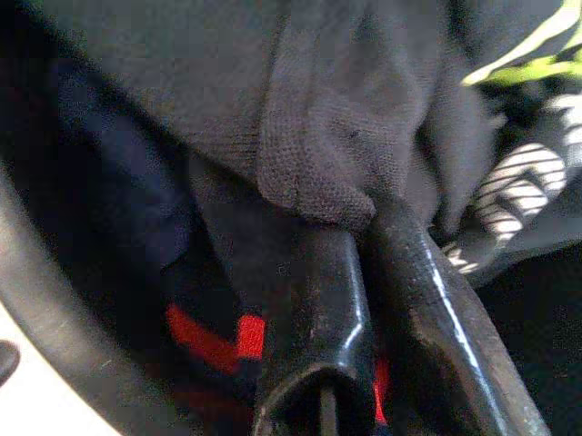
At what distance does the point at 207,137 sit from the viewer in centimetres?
6.9

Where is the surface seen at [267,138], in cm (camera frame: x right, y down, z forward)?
(-0.4, -1.3, 6.5)

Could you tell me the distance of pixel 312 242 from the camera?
0.223 feet

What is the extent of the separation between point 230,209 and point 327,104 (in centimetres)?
3.4

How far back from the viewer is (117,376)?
0.08 metres

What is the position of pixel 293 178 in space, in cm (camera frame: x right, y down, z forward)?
(0.1, -0.6, 6.8)

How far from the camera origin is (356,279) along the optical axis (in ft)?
0.20

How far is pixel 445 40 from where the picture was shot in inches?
3.96

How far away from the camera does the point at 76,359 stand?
0.08m

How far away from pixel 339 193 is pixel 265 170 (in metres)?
0.02

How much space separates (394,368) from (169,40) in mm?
70

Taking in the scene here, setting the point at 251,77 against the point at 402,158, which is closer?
the point at 251,77

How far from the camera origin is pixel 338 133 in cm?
7.7

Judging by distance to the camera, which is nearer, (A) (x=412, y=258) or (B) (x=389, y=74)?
(A) (x=412, y=258)

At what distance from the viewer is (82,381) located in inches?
2.98

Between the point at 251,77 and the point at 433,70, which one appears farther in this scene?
the point at 433,70

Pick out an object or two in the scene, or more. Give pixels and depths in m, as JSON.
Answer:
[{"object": "dark clothing", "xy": [318, 136], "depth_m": 0.070}]
